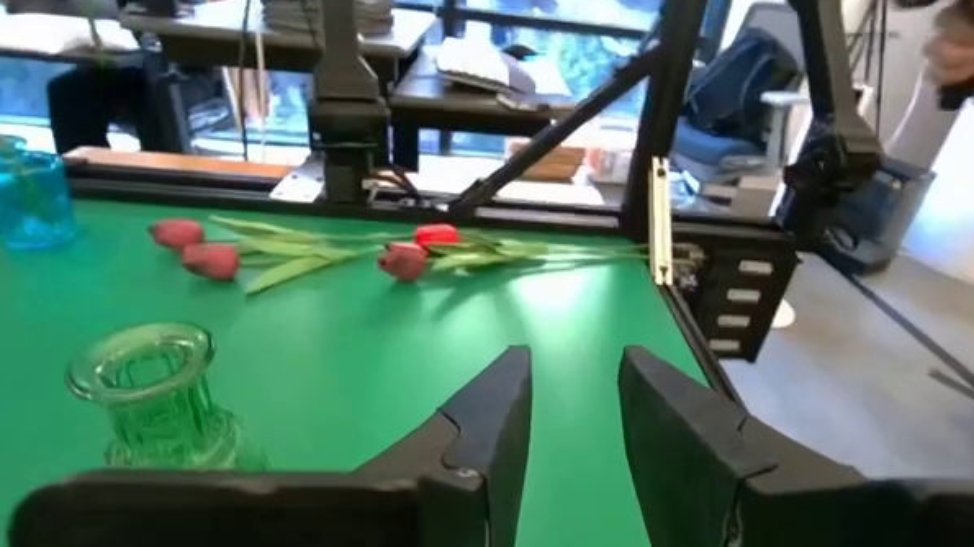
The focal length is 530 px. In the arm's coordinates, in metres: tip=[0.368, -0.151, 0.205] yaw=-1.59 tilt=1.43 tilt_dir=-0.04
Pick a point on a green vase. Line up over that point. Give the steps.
Green vase: at (138, 374)
Where the gripper would land: below the picture
Gap right in the picture ≈ -0.162 m
Gap up in the picture ≈ 0.086 m
Picture right, in the arm's axes = (cos(yaw), sin(yaw)) = (cos(-1.59), sin(-1.59)) = (-0.019, -1.000)
Picture up, in the arm's axes = (-sin(yaw), cos(yaw)) = (1.000, -0.019)
Move = gap right × picture right + gap up × picture up = -0.162 × (-0.019, -1.000) + 0.086 × (1.000, -0.019) = (0.089, 0.160) m
Goal = tip + move = (0.368, -0.151) + (0.089, 0.160) = (0.457, 0.009) m
Length of the move = √(0.089² + 0.160²) = 0.183 m
Lined up before the move (within 0.02 m)? 0.183 ≥ 0.02, so no
